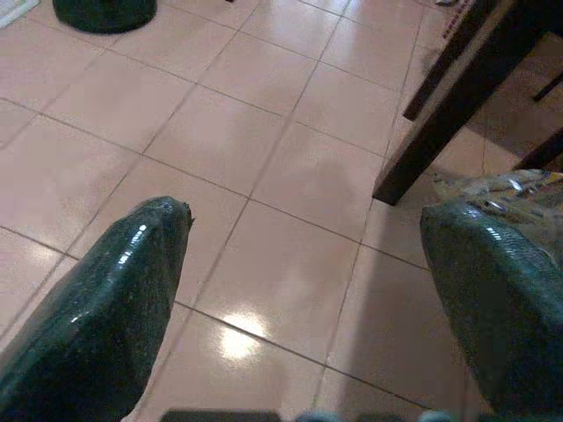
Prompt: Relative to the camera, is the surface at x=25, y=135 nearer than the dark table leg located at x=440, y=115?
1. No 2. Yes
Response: 1.

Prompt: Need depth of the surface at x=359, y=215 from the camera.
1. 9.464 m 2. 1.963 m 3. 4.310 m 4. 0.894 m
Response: 4.

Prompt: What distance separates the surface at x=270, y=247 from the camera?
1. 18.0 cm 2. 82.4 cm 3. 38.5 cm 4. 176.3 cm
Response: 2.

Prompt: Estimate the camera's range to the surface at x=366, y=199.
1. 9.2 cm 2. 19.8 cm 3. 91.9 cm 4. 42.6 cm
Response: 3.

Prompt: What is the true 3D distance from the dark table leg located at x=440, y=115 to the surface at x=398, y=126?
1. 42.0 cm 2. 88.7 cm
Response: 1.

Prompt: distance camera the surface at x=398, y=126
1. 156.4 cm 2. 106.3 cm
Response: 2.

